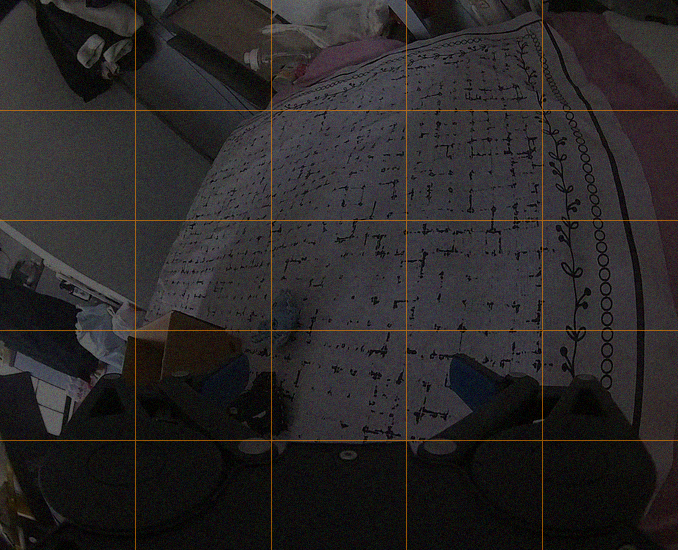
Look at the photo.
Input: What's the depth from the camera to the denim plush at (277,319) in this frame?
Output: Around 294 mm.
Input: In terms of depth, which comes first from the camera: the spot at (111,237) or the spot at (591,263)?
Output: The spot at (591,263).
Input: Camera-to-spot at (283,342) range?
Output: Around 283 mm.
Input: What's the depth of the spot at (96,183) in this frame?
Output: Around 1090 mm.
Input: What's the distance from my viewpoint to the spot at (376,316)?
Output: Around 265 mm.
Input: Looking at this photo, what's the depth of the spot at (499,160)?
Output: Around 264 mm.
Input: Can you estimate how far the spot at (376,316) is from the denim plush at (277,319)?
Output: Around 95 mm.
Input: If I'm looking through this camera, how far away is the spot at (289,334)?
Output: Around 285 mm.
